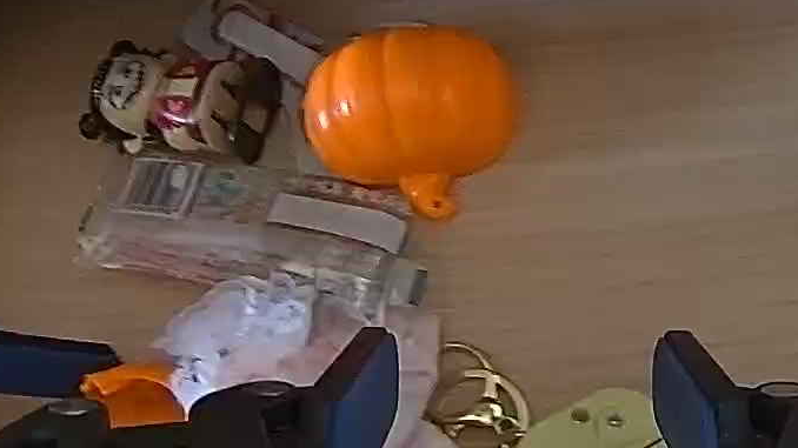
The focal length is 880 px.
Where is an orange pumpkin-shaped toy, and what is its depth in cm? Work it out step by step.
Position in the image: (410, 108)
Edge pixels: (375, 183), (449, 27)
Span in pixels = sqrt((449 - 375)^2 + (183 - 27)^2) = 173 px
Real span: about 4.7 cm
Depth = focal length * real span / span in pixels = 880 * 4.7 / 173 = 23.9 cm
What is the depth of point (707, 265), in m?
0.23
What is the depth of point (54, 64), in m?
0.31
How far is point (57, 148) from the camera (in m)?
0.29
